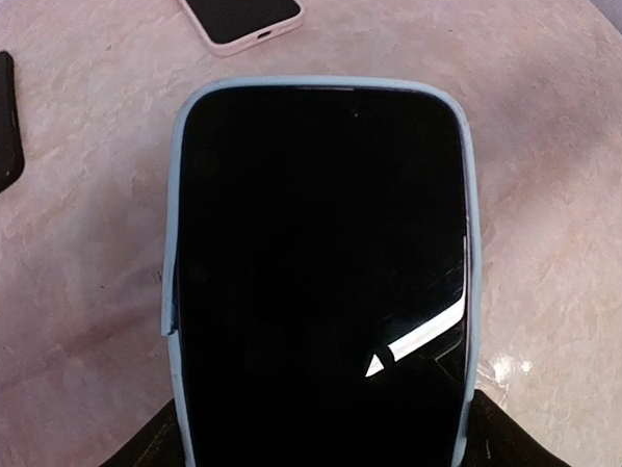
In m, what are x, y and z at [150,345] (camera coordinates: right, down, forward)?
(-0.086, 0.060, 0.178)

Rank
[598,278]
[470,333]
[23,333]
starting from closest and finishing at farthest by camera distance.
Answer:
[470,333] < [23,333] < [598,278]

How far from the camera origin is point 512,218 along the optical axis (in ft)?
0.685

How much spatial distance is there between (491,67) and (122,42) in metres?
0.290

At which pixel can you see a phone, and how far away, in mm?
[320, 256], 81 mm

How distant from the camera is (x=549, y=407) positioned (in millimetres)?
176

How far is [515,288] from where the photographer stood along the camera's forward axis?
196 mm

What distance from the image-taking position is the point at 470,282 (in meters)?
0.082

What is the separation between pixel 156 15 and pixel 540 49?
0.332 m

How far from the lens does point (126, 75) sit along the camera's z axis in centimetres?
22.6

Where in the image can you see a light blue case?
(172, 245)

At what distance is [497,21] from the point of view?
0.263 m

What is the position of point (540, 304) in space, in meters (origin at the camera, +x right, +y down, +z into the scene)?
(0.142, 0.044, 0.194)

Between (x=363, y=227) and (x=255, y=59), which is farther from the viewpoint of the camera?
(x=255, y=59)

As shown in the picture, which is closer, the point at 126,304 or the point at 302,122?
the point at 302,122

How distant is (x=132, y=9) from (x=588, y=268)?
1.332ft

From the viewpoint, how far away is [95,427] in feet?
0.534

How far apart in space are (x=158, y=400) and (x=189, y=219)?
0.140 metres

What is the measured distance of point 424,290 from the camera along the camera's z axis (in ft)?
0.267
